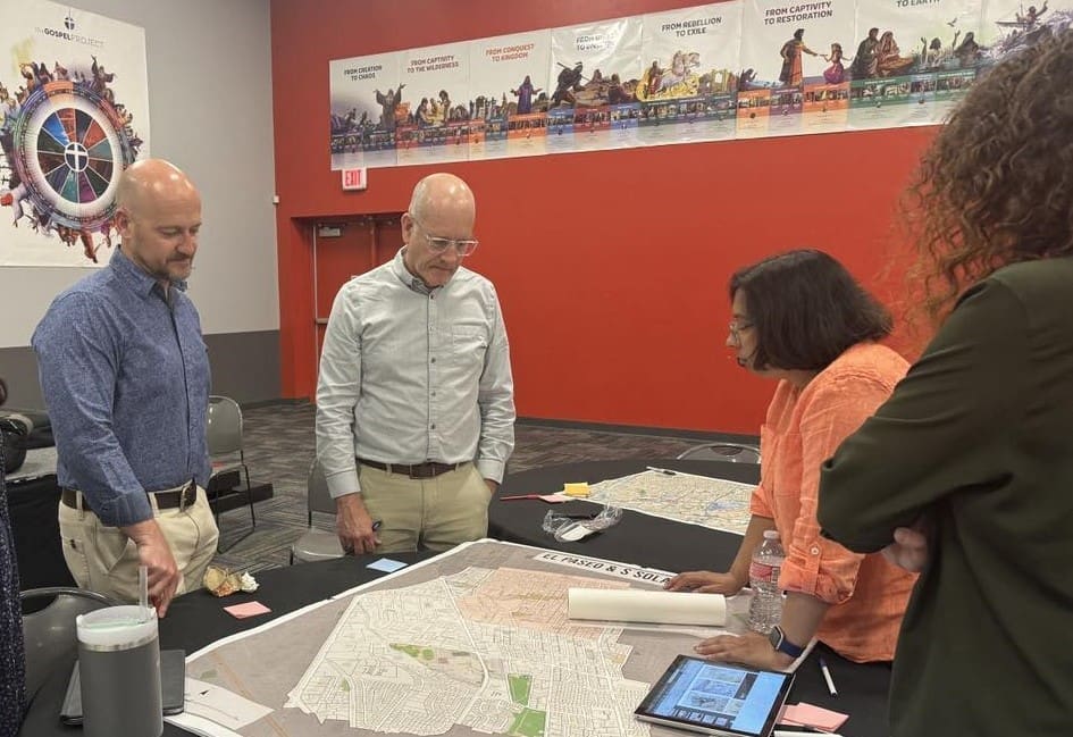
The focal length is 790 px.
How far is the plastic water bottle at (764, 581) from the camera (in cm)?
149.7
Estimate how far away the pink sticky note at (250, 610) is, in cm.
148.6
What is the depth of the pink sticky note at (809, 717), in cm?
112.9
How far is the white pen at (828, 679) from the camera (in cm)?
123.4
